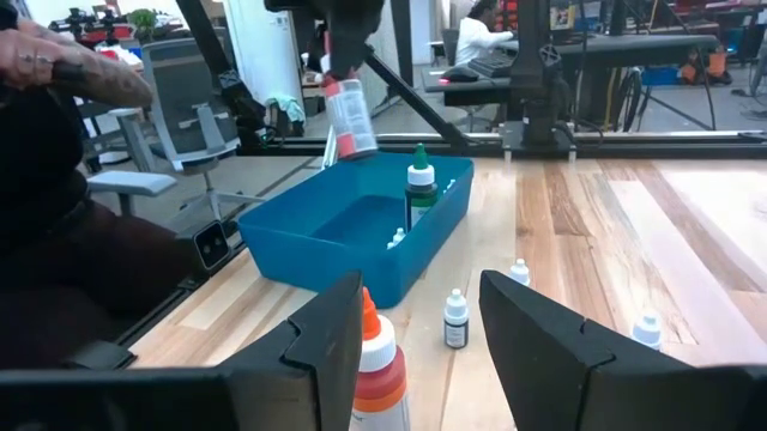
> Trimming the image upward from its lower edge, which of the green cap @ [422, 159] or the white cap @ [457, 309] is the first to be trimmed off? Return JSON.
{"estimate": "the white cap"}
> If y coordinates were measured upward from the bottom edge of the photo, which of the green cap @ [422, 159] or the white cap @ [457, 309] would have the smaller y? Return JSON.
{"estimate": "the white cap"}
